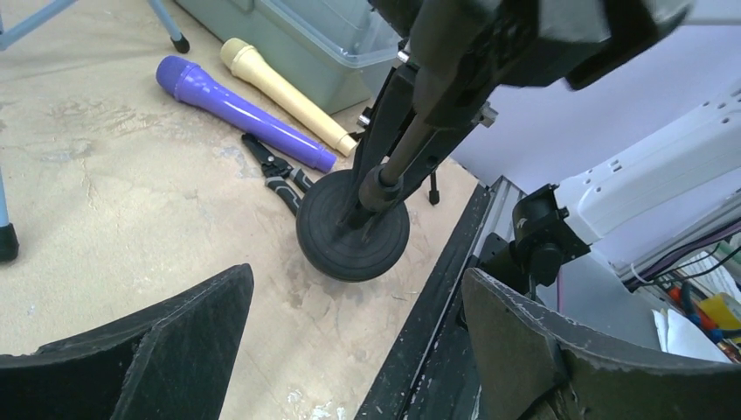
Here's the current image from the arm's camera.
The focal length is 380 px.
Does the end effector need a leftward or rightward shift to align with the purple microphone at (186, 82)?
Easy: left.
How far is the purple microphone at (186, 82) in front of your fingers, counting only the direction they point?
0.324 metres from the fingertips.
